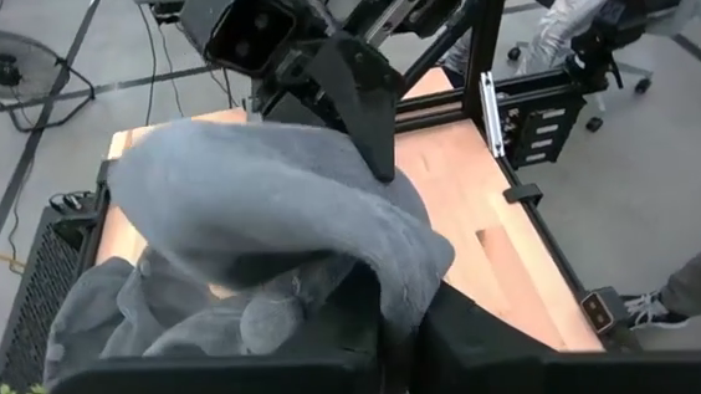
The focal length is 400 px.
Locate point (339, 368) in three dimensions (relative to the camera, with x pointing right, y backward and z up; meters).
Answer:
(-0.001, -0.034, -0.015)

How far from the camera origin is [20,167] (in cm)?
215.2

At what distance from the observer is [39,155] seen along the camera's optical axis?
2197mm

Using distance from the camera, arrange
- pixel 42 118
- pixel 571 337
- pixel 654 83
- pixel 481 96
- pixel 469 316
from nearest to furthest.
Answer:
pixel 469 316, pixel 571 337, pixel 481 96, pixel 654 83, pixel 42 118

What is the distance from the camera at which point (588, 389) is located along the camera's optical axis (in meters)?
0.04

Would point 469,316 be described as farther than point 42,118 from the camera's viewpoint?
No

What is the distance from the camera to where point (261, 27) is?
216 millimetres

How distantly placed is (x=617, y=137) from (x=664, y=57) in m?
0.74

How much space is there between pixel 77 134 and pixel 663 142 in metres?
3.03

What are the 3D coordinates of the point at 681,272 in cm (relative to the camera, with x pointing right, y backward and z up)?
(100.3, -122.6, -23.0)

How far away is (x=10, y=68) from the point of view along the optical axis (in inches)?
83.80

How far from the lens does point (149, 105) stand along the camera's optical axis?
2.38 m

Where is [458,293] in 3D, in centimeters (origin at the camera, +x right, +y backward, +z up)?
(2.1, -7.8, -1.9)

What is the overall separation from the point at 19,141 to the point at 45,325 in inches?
76.91

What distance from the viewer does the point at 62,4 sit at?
10.900 ft

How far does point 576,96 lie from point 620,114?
1439mm

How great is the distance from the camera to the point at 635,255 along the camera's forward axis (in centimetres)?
150.5

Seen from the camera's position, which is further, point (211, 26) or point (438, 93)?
point (438, 93)

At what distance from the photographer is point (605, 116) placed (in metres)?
1.95

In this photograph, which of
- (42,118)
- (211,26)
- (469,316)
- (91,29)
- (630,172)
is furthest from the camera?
(91,29)

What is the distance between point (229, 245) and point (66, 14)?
414.5 cm

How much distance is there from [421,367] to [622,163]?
207.0 centimetres

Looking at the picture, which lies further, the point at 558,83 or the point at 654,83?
the point at 654,83
